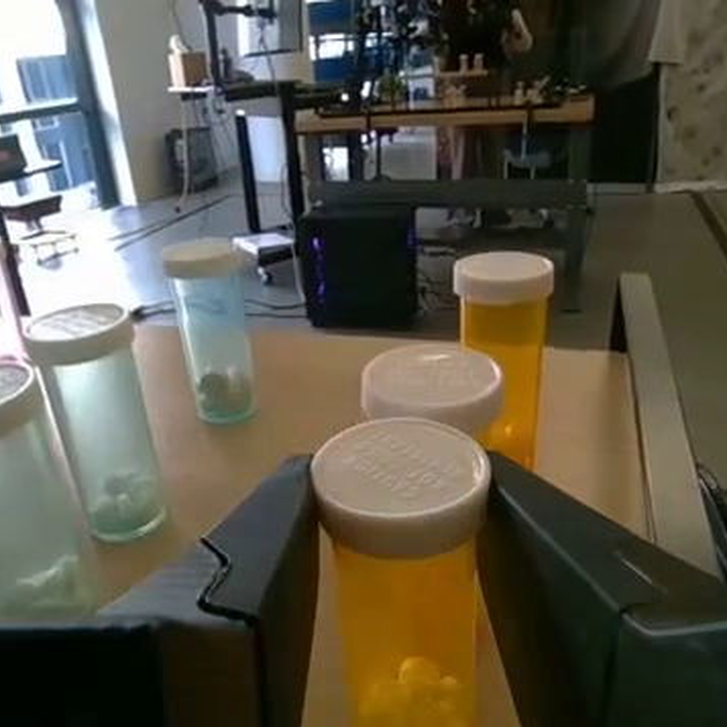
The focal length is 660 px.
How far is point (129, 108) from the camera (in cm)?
512.7
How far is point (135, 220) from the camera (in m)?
4.94
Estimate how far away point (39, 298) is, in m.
3.47
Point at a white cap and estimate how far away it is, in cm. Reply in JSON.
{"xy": [400, 469], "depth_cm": 9.6}
